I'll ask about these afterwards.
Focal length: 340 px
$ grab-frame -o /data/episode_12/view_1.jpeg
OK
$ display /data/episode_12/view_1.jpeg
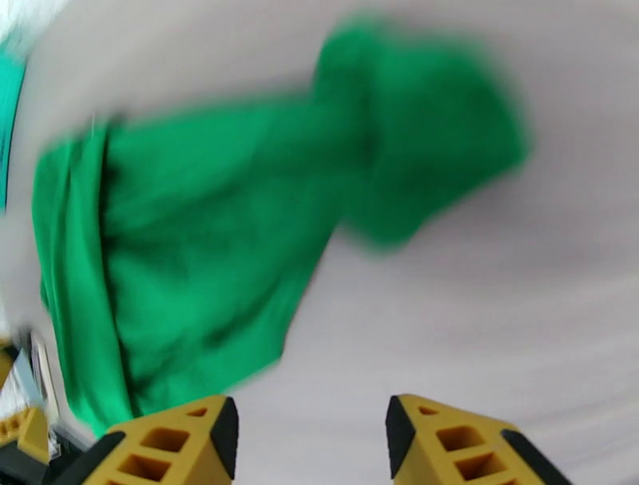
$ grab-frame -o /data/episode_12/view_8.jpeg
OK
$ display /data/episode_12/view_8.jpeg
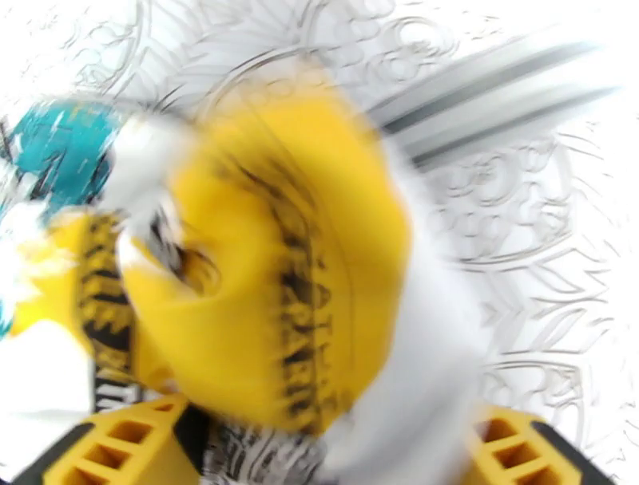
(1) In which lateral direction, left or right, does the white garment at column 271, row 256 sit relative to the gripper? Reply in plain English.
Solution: From what I can see, left.
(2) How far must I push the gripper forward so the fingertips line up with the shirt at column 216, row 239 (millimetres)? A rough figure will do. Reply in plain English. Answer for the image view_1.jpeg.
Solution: 106 millimeters along the approach axis.
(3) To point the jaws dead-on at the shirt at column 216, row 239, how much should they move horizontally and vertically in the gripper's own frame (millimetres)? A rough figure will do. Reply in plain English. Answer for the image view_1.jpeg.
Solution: I'd say 59 millimeters to the left and 4 millimeters up.
